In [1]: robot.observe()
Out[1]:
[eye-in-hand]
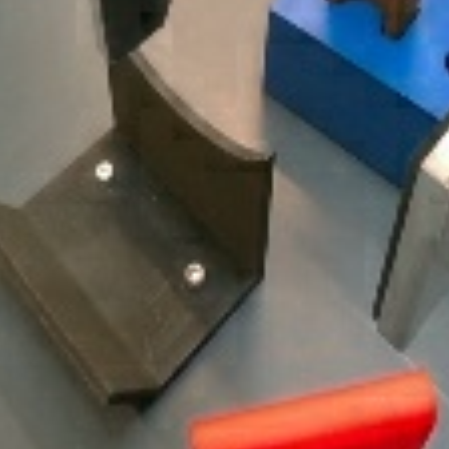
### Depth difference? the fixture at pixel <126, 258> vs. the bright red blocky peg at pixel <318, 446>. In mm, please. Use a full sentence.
Along the optical axis, the fixture at pixel <126, 258> lies beyond the bright red blocky peg at pixel <318, 446> by 92mm.

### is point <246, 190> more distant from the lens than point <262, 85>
No.

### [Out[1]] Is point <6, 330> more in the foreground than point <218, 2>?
Yes.

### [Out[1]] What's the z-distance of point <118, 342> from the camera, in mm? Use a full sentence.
The z-distance from the camera to point <118, 342> is 311mm.

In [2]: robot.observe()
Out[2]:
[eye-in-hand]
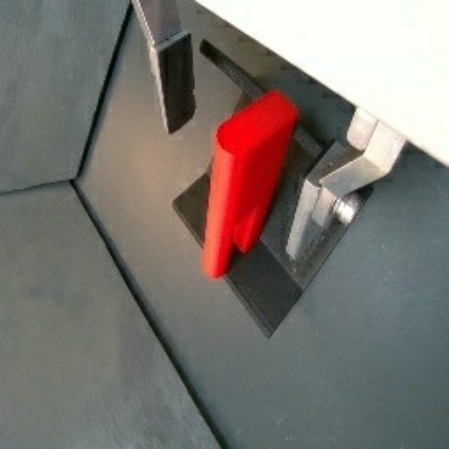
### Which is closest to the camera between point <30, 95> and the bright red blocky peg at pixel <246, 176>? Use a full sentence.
Of the bright red blocky peg at pixel <246, 176> and point <30, 95>, the one nearer the lens is the bright red blocky peg at pixel <246, 176>.

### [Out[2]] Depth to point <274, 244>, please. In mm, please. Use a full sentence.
The range from the camera to point <274, 244> is 229mm.

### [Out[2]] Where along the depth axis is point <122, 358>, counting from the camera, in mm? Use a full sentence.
The range from the camera to point <122, 358> is 300mm.

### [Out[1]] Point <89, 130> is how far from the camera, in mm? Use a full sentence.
The picture puts point <89, 130> at a depth of 393mm.

